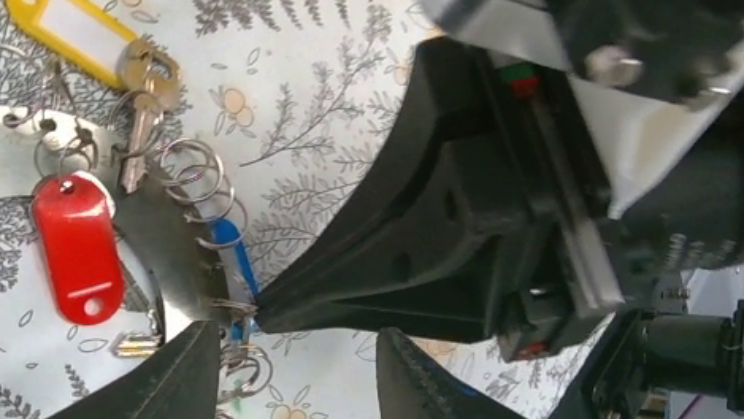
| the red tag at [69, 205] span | 4.8 cm |
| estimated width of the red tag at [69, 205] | 2.1 cm |
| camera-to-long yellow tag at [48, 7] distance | 19.5 cm |
